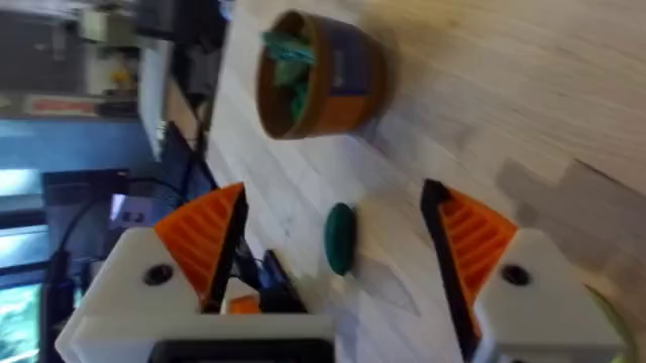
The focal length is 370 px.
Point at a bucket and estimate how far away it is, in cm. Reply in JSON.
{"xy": [343, 82], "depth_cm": 35.9}
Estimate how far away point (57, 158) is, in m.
2.800
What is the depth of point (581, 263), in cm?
24.7
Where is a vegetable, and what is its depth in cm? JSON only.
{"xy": [339, 239], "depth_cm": 43.9}
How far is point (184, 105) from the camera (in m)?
1.614
